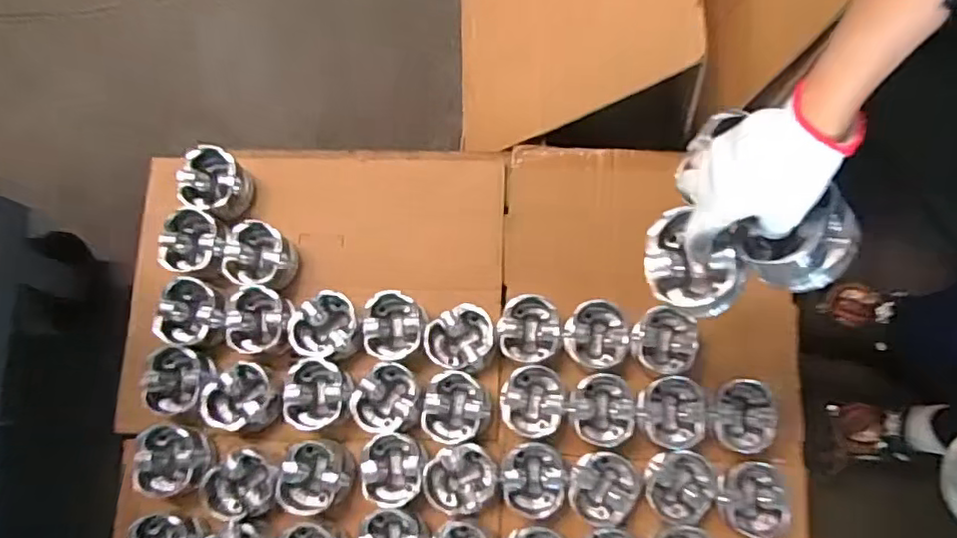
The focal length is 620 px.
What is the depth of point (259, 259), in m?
0.79
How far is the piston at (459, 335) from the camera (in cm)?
79.3
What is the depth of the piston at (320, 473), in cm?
76.7
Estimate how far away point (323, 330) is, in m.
0.76
